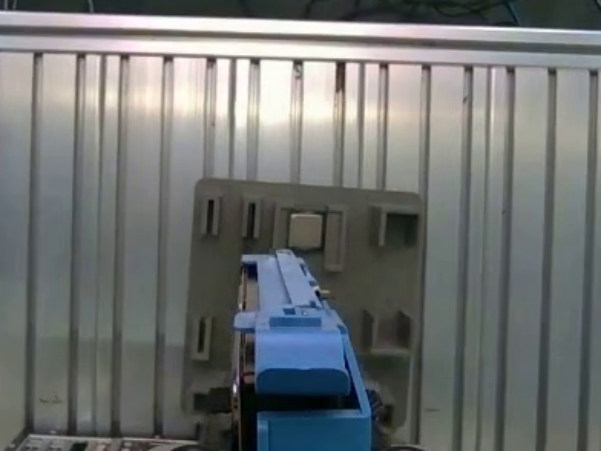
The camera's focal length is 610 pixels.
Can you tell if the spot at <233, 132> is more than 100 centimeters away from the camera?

No

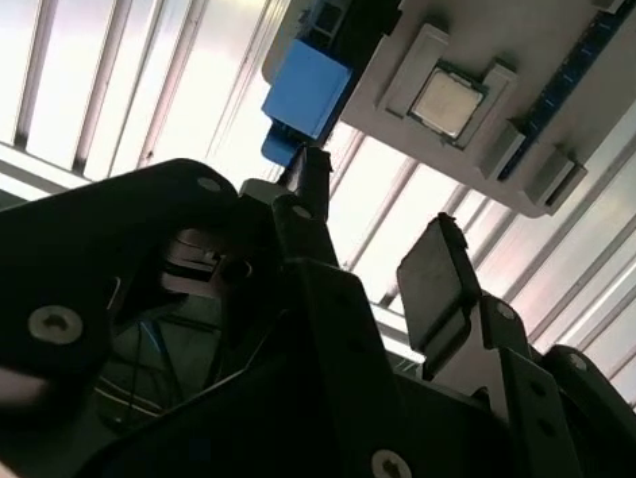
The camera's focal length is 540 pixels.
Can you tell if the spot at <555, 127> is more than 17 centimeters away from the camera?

Yes

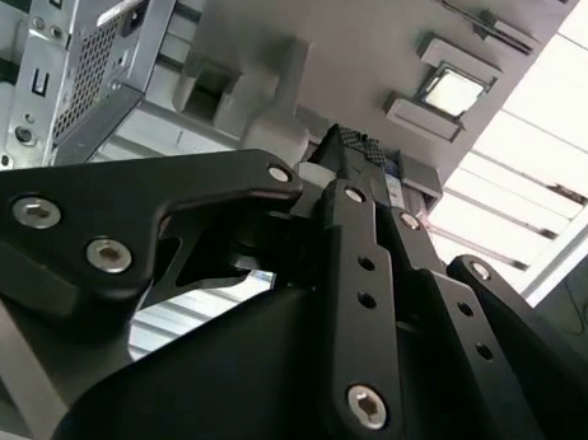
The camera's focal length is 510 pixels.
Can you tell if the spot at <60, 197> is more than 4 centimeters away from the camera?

Yes

